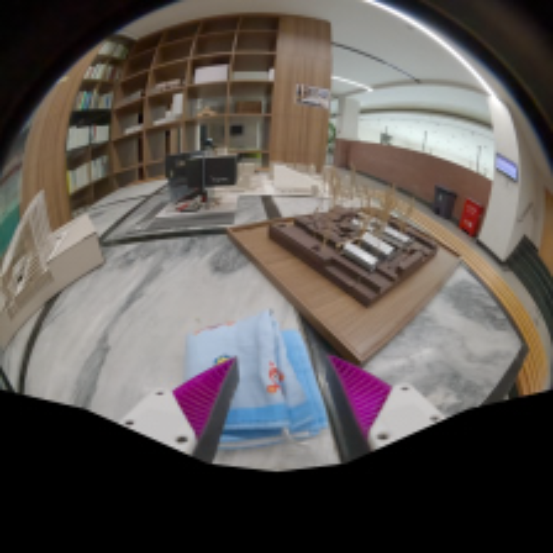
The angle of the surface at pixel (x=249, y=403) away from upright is 80 degrees.
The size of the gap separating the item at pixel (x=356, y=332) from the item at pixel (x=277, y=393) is 4 centimeters.
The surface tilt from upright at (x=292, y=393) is 76 degrees.
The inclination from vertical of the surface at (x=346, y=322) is 89 degrees.
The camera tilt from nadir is 54 degrees.
